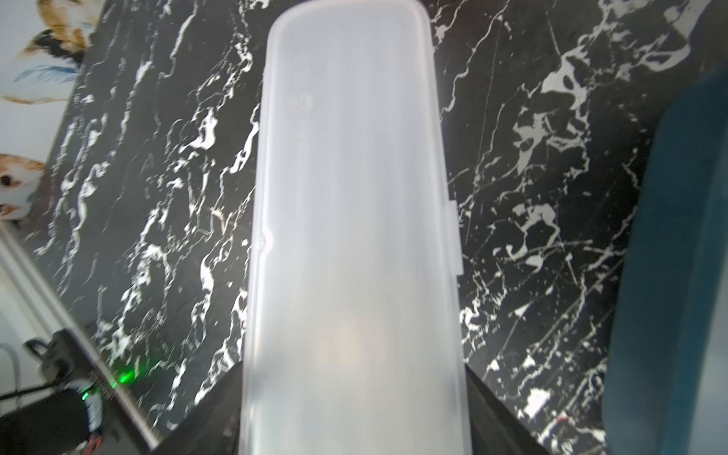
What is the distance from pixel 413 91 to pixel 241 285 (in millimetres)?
216

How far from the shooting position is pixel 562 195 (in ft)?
0.547

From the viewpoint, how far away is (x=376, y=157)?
97 millimetres

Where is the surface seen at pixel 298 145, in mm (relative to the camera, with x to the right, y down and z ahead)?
(-22, -31, 101)

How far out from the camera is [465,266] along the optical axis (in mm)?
183

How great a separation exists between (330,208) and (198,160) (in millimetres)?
231

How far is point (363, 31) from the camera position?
0.106m

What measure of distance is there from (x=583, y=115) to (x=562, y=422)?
185 millimetres

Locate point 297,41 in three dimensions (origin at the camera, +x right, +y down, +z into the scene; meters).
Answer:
(-0.023, -0.074, 0.107)

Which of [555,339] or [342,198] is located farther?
[555,339]

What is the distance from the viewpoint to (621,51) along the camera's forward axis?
0.158 meters

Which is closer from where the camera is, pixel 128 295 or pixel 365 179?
pixel 365 179

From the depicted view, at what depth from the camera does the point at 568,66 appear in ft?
0.545

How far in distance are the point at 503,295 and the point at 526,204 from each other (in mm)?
60

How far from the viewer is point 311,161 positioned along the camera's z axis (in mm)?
99

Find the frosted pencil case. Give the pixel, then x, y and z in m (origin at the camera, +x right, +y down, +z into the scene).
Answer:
[350,236], at (-0.001, 0.002, 0.091)

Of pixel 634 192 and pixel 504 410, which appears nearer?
pixel 504 410

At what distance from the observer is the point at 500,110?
0.584 ft
